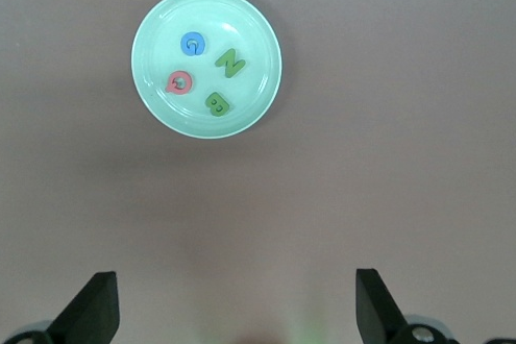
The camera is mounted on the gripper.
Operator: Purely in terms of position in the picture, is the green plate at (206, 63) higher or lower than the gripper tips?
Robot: Higher.
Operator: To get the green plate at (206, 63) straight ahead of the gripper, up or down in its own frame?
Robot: Up.
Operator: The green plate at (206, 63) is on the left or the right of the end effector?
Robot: Left.
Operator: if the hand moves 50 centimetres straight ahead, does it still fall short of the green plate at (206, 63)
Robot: No.
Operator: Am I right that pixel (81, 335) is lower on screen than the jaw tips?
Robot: Yes.
